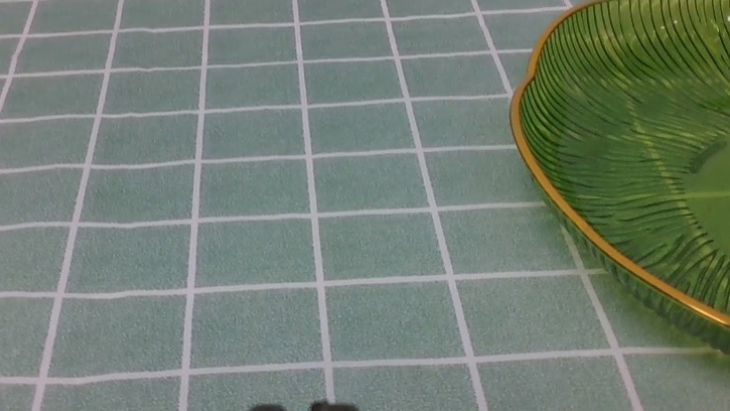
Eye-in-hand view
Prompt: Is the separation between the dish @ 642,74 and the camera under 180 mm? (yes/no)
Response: No

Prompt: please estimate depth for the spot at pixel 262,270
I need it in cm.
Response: 33.6 cm

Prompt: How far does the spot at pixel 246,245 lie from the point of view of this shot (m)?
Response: 0.347 m

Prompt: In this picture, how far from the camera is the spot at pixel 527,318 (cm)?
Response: 32.3 cm

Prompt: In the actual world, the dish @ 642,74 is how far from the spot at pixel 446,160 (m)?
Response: 0.115 m

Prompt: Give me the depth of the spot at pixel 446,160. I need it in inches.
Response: 15.6 in

